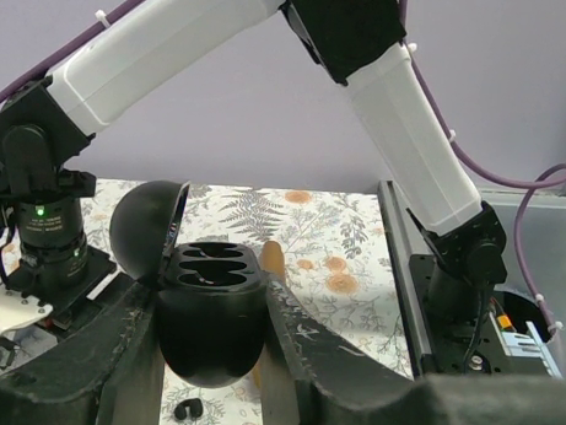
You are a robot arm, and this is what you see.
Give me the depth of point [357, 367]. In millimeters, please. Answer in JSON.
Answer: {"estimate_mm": 82}
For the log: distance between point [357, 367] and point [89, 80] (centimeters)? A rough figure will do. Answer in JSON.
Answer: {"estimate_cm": 35}
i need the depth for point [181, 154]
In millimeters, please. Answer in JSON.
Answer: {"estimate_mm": 865}
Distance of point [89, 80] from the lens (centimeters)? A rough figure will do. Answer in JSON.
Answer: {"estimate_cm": 37}
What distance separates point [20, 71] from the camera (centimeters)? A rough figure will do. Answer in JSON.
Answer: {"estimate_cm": 80}
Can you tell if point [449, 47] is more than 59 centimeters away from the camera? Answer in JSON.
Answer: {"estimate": true}
